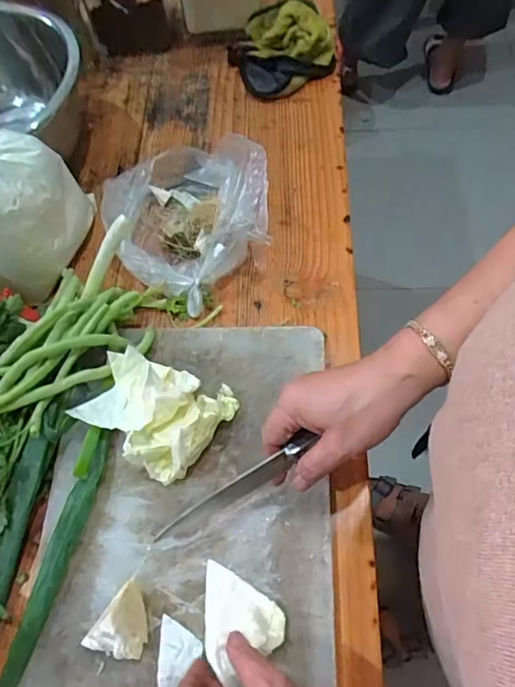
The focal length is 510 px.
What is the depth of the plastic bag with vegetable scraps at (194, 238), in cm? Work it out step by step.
Edges: (192, 147), (192, 318)
Actual span ~ 18.0 cm
Span in pixels = 318 - 147 = 171 px
Distance = focal length * actual span / span in pixels = 510 * 18.0 / 171 = 53.7 cm
